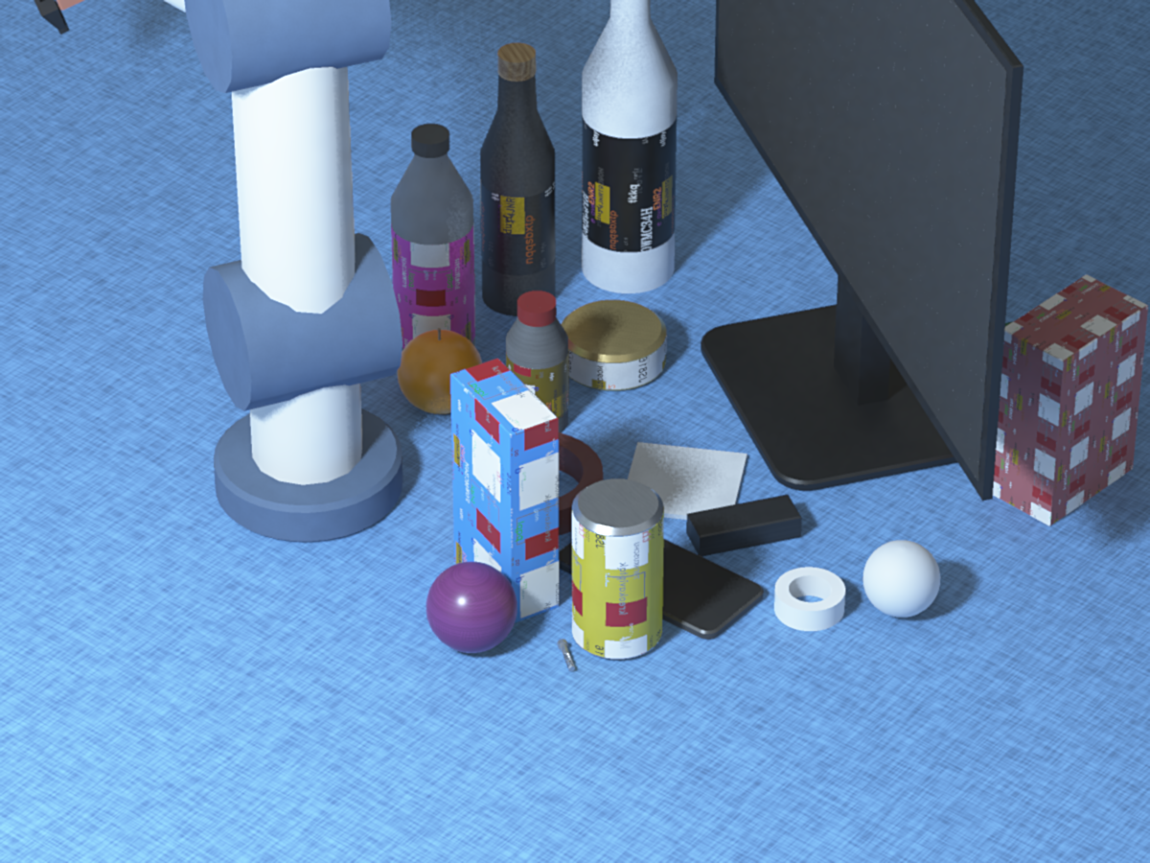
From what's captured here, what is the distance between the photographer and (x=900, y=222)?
3.24 meters

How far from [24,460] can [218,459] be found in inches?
6.46

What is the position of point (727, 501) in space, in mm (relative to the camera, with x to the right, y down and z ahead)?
(117, 53, 3361)

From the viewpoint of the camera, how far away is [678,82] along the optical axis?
12.630 ft

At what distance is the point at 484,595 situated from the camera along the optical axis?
3180 mm

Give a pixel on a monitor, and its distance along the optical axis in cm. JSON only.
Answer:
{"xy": [893, 224], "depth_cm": 325.7}

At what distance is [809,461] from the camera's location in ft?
11.13

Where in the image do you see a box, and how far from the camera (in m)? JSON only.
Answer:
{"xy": [506, 482], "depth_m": 3.175}

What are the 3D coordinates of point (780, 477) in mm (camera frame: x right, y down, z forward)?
(158, 35, 3379)

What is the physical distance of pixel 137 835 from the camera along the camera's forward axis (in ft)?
10.04

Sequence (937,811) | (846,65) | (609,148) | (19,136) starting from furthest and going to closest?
(19,136) > (609,148) > (846,65) > (937,811)

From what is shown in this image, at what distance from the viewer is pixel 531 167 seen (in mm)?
3483

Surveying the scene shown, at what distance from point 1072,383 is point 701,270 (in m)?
0.44

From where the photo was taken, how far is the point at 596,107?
349.7 cm

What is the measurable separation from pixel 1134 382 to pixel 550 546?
47.3cm

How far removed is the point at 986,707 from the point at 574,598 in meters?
0.31

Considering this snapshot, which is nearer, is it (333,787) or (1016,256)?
(333,787)

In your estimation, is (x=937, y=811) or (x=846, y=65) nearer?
(x=937, y=811)

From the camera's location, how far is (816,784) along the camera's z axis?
310.4cm
